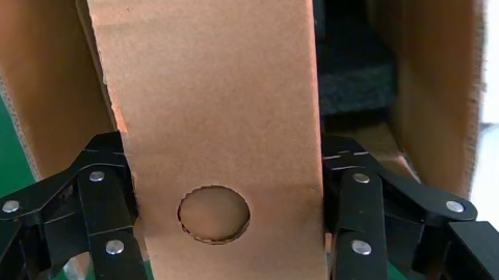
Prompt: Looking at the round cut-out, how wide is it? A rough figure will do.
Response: 0.02 m

